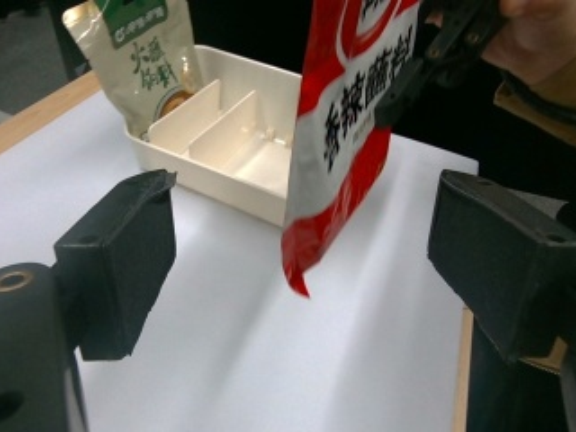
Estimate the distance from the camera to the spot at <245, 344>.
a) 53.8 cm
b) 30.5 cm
b) 30.5 cm
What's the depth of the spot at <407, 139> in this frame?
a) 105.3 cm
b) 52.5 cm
b) 52.5 cm
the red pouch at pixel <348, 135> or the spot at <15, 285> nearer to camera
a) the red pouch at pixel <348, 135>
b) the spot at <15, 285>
b) the spot at <15, 285>
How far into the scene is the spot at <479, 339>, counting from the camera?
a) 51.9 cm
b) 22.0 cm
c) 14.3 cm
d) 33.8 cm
d) 33.8 cm
